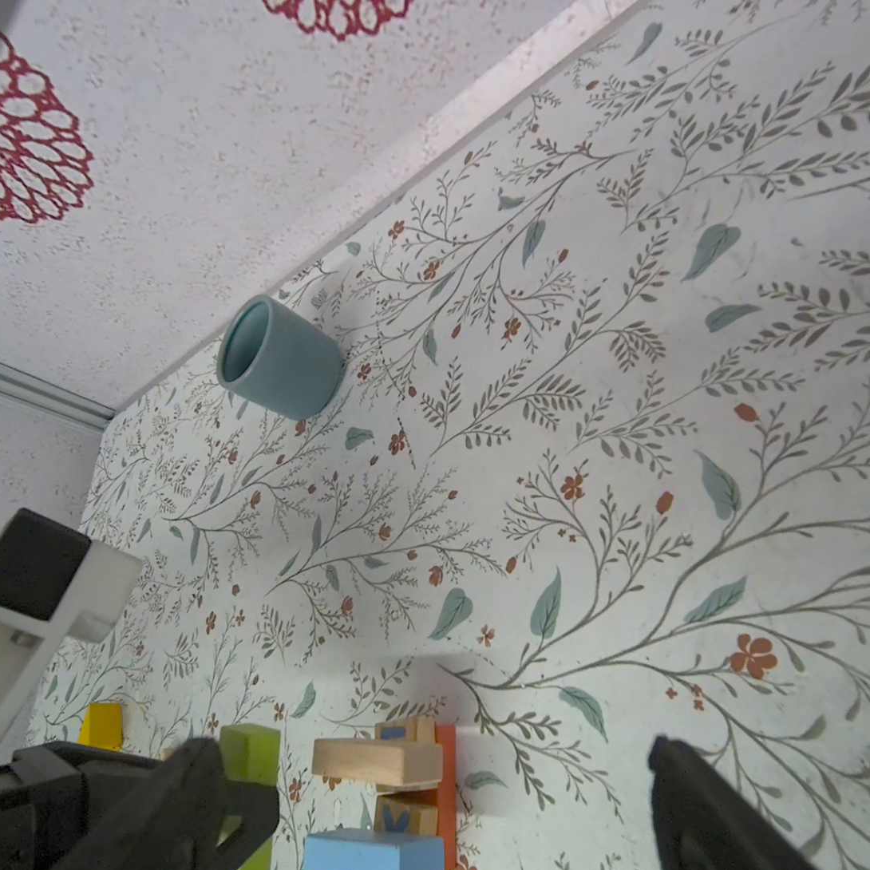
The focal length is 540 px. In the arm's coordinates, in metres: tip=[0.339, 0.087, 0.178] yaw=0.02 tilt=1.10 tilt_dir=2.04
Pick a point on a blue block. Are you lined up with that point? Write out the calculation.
Blue block: pixel (375, 860)
Going straight down, the gripper lands at: (706, 759)
Gap right in the image: about -0.121 m
Gap up in the image: about -0.034 m
Image right, in the arm's axes = (cos(yaw), sin(yaw)) = (cos(0.02), sin(0.02)) = (1.000, 0.020)
Image up, in the arm's axes = (-sin(yaw), cos(yaw)) = (-0.020, 1.000)
Move = gap right * image right + gap up * image up = -0.121 * (1.000, 0.020) + (-0.034) * (-0.020, 1.000) = (-0.120, -0.036) m
Target = tip + move = (0.339, 0.087) + (-0.120, -0.036) = (0.219, 0.051) m
Length of the move = sqrt((-0.120)^2 + (-0.036)^2) = 0.125 m
Lined up (within 0.02 m)? 0.125 >= 0.02, so no
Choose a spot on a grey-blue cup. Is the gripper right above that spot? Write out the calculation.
Grey-blue cup: pixel (279, 361)
Going straight down, the gripper lands at: (706, 759)
Gap right in the image: about -0.230 m
Gap up in the image: about 0.250 m
Image right, in the arm's axes = (cos(yaw), sin(yaw)) = (cos(0.02), sin(0.02)) = (1.000, 0.020)
Image up, in the arm's axes = (-sin(yaw), cos(yaw)) = (-0.020, 1.000)
Move = gap right * image right + gap up * image up = -0.230 * (1.000, 0.020) + 0.250 * (-0.020, 1.000) = (-0.235, 0.245) m
Target = tip + move = (0.339, 0.087) + (-0.235, 0.245) = (0.104, 0.332) m
Length of the move = sqrt((-0.235)^2 + 0.245^2) = 0.339 m
Lined up (within 0.02 m)? 0.339 >= 0.02, so no
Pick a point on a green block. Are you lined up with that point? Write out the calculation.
Green block: pixel (247, 743)
Going straight down, the gripper lands at: (706, 759)
Gap right in the image: about -0.155 m
Gap up in the image: about 0.006 m
Image right, in the arm's axes = (cos(yaw), sin(yaw)) = (cos(0.02), sin(0.02)) = (1.000, 0.020)
Image up, in the arm's axes = (-sin(yaw), cos(yaw)) = (-0.020, 1.000)
Move = gap right * image right + gap up * image up = -0.155 * (1.000, 0.020) + 0.006 * (-0.020, 1.000) = (-0.155, 0.003) m
Target = tip + move = (0.339, 0.087) + (-0.155, 0.003) = (0.184, 0.090) m
Length of the move = sqrt((-0.155)^2 + 0.003^2) = 0.155 m
Lined up (within 0.02 m)? 0.155 >= 0.02, so no
